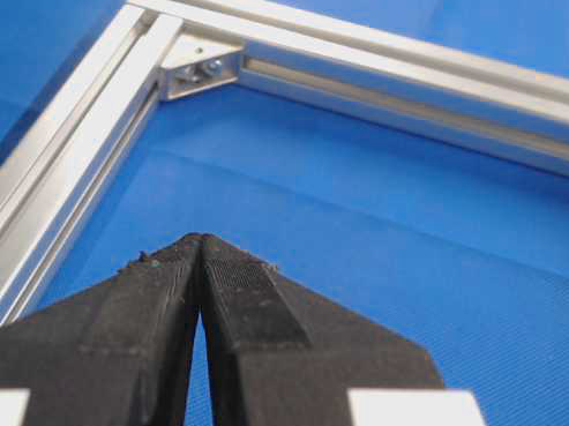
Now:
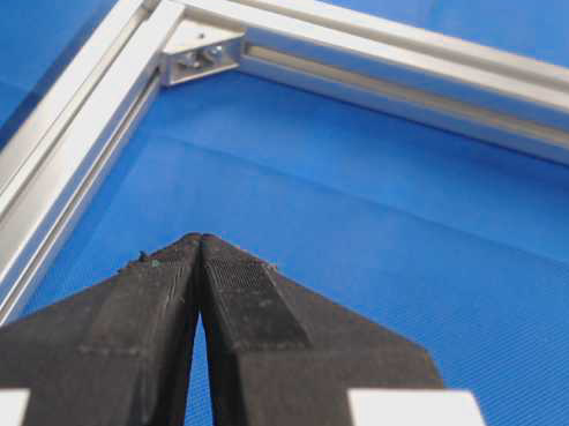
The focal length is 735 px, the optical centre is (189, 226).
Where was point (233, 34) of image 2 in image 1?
[232, 48]
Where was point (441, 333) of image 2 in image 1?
[443, 347]
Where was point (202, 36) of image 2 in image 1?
[201, 50]
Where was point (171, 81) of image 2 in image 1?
[169, 95]
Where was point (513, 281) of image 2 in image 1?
[515, 294]
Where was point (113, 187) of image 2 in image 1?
[113, 203]
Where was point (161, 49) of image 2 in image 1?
[159, 63]
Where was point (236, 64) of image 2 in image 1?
[235, 77]
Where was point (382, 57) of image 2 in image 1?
[381, 70]
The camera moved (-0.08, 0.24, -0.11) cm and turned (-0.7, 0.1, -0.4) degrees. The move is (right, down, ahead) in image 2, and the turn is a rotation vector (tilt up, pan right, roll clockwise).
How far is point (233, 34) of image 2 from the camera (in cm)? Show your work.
Match in image 1: (232, 48)
Lens distortion: small
With the camera's turn undone = (232, 48) rotated by (0.7, -0.1, 0.4) degrees = (232, 39)
Shift in y = 39 - 34 = 5 px, too small to triangulate
Estimated depth ≈ 33.6 cm
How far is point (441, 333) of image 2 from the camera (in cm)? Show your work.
Match in image 1: (443, 347)
Lens distortion: small
With the camera's turn undone = (443, 347) rotated by (0.7, -0.1, 0.4) degrees = (440, 339)
Shift in y = 339 - 333 = 6 px, too small to triangulate
Estimated depth ≈ 26.3 cm
